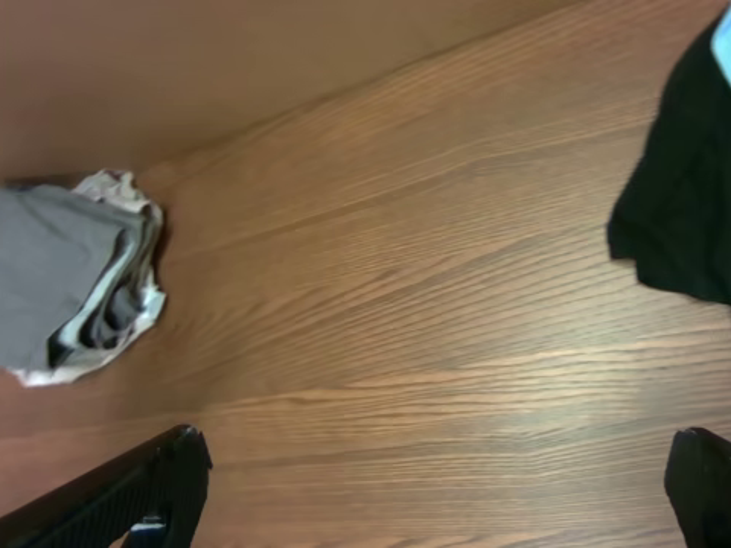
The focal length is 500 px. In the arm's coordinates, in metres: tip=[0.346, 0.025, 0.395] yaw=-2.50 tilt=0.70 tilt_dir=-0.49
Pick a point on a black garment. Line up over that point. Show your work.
Black garment: pixel (690, 218)
Going straight down, the gripper lands at: (584, 388)
Offset right in the picture ≈ 0.101 m
Offset up in the picture ≈ 0.154 m
Picture right, in the arm's axes = (cos(yaw), sin(yaw)) = (cos(-2.50), sin(-2.50)) = (-0.801, -0.598)
Picture up, in the arm's axes = (-sin(yaw), cos(yaw)) = (0.598, -0.801)
Move = offset right × picture right + offset up × picture up = 0.101 × (-0.801, -0.598) + 0.154 × (0.598, -0.801) = (0.011, -0.184) m
Target = tip + move = (0.346, 0.025) + (0.011, -0.184) = (0.357, -0.159) m
Distance to move = √(0.011² + (-0.184)²) = 0.184 m
Lined up already (within 0.02 m)? 0.184 ≥ 0.02, so no
